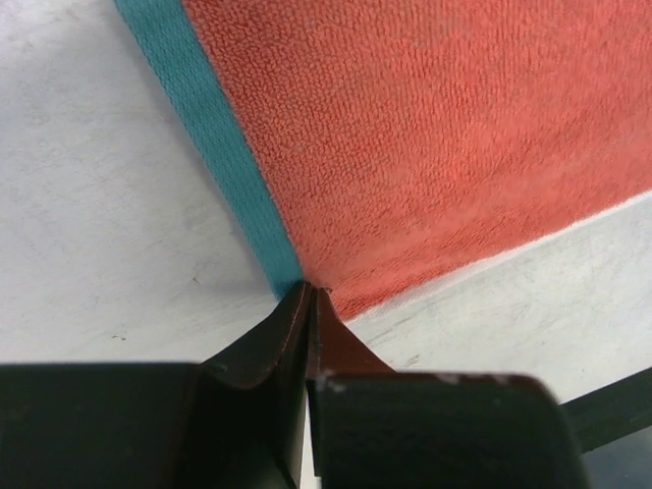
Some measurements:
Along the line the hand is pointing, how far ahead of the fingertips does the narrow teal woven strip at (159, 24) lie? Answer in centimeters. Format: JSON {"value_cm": 1.4}
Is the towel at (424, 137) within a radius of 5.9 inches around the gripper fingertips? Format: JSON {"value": true}
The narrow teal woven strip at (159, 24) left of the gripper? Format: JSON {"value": true}
